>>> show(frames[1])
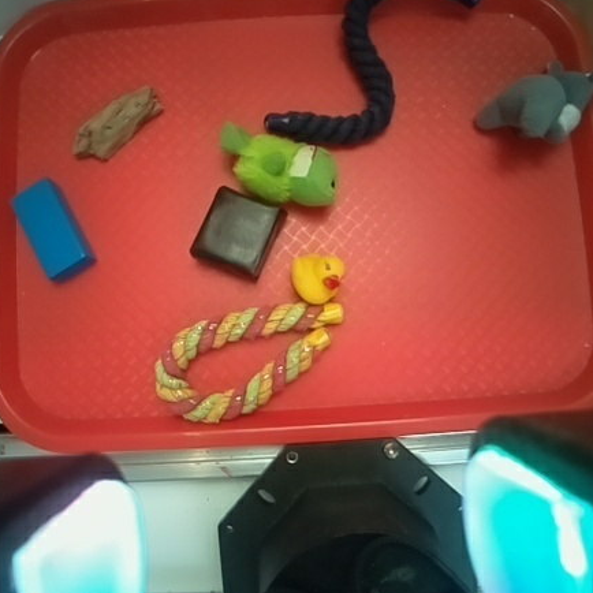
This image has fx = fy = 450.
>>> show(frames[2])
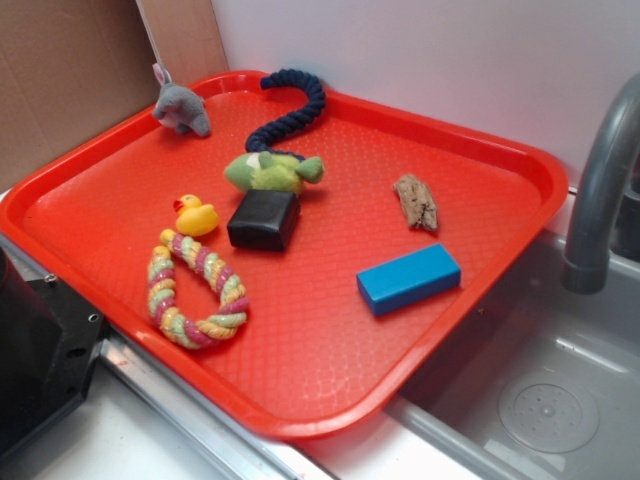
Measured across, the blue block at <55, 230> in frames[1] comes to 3.3 cm.
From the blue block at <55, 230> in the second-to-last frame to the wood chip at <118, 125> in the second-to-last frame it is 7.9 cm.
